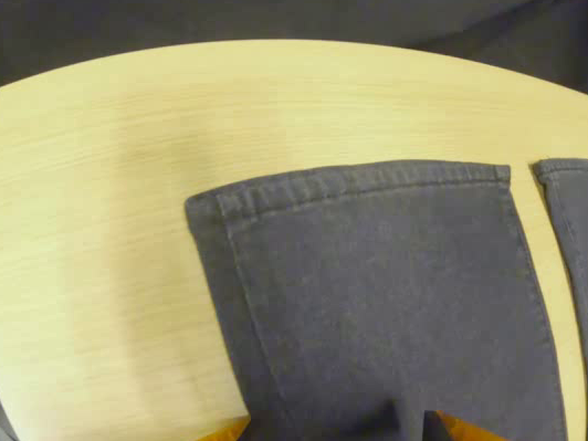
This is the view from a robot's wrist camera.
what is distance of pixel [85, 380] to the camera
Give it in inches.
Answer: ~5.1 in.
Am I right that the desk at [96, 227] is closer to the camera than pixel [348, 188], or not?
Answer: Yes.
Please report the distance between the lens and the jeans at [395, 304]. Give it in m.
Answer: ~0.175 m.
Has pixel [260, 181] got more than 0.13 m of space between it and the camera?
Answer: Yes.
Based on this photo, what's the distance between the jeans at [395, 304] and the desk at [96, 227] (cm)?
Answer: ~16.2 cm.
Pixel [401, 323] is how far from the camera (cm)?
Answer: ~17.1 cm.
